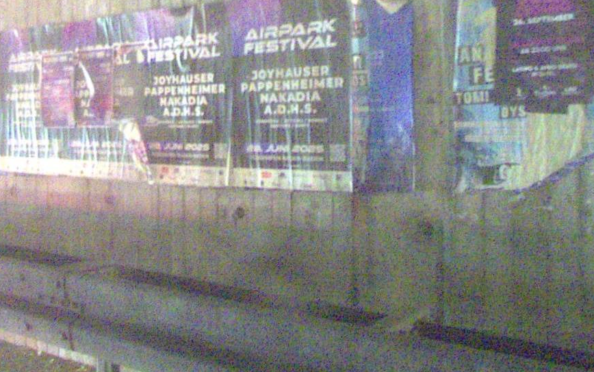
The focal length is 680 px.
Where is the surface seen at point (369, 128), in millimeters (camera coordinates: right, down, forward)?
(282, -228, 2835)

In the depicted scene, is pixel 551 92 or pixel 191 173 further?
pixel 191 173

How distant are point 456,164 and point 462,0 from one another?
0.59 m

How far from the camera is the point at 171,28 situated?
3.22 m

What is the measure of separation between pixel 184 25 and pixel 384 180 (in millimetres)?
1194

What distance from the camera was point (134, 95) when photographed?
3.36 metres

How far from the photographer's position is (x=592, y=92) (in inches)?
95.2

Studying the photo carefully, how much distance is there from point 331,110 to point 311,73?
18cm

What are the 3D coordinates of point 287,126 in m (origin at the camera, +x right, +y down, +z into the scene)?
(-0.05, -0.25, 2.95)

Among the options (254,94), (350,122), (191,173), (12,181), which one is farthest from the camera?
(12,181)

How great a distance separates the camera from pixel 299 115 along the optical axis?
294cm

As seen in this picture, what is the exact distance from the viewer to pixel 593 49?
2.42m

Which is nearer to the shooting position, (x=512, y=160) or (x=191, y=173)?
(x=512, y=160)

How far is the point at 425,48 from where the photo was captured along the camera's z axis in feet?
8.89

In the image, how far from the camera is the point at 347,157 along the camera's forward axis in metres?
2.87

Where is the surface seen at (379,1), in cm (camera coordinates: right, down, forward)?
(33, -73, 280)

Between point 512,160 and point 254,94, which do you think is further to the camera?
point 254,94

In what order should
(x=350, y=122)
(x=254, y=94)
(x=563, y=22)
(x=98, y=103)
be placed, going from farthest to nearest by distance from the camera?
(x=98, y=103) → (x=254, y=94) → (x=350, y=122) → (x=563, y=22)

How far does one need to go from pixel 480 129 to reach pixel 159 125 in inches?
59.6

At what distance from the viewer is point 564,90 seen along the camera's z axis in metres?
2.49

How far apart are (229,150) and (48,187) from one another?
4.08 feet

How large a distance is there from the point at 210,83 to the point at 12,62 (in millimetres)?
1474

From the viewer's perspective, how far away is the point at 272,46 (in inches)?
116
